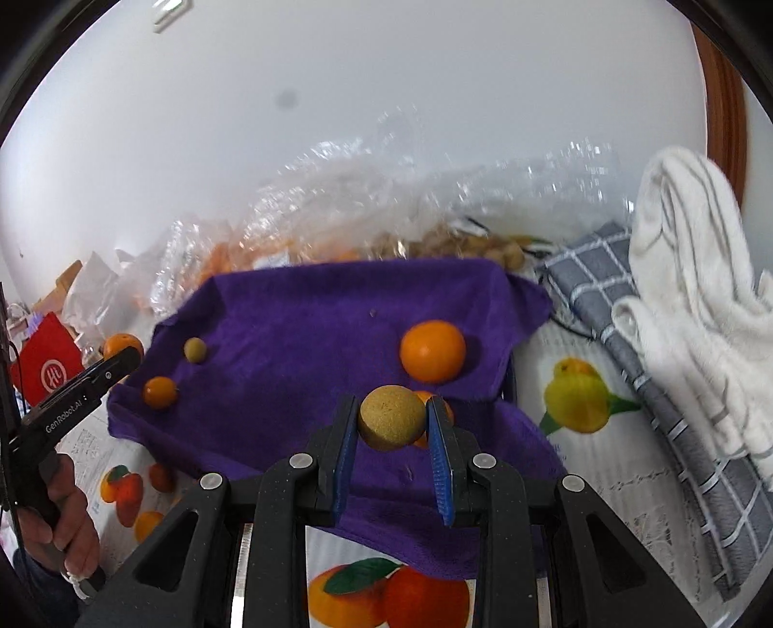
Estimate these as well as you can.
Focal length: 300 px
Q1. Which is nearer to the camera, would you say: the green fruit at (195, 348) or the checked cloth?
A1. The checked cloth.

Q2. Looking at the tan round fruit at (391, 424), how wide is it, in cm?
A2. Roughly 2.5 cm.

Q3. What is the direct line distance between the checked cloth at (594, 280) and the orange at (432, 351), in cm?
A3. 14.9 cm

